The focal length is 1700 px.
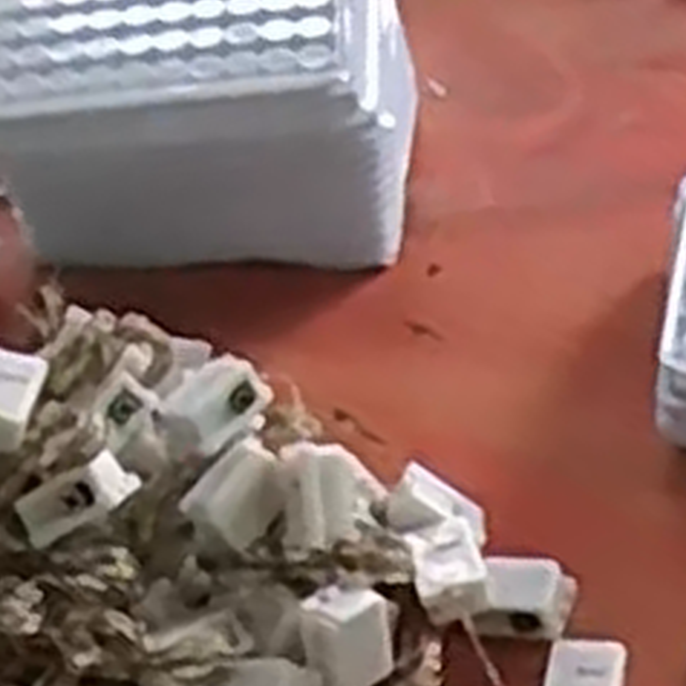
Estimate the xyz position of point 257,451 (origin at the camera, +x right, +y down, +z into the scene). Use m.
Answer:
(-0.022, 0.029, 0.448)

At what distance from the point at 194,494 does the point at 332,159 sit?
0.502 feet

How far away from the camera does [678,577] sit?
47.9 cm

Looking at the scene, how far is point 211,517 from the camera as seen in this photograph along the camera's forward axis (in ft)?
1.46

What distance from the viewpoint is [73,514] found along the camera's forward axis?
42.4cm

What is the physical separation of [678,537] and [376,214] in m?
0.15

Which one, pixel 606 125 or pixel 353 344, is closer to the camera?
pixel 353 344

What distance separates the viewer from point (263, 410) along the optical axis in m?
0.46

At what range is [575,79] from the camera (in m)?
0.66

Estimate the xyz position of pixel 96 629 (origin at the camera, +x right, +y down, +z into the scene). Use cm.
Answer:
(-6.1, 7.1, 41.9)

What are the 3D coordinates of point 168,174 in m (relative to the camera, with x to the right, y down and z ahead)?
(-0.057, -0.055, 0.564)

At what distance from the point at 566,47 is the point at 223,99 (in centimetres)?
18.3

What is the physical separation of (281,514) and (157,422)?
4.4cm

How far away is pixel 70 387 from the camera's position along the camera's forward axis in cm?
45.3

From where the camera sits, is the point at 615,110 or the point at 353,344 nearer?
the point at 353,344

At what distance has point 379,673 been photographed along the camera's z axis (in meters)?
0.43

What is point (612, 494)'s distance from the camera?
0.50 metres

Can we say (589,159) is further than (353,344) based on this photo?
Yes

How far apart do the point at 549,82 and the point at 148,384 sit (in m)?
0.25

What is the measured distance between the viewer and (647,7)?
67.8 cm

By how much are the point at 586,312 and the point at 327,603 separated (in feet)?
0.58
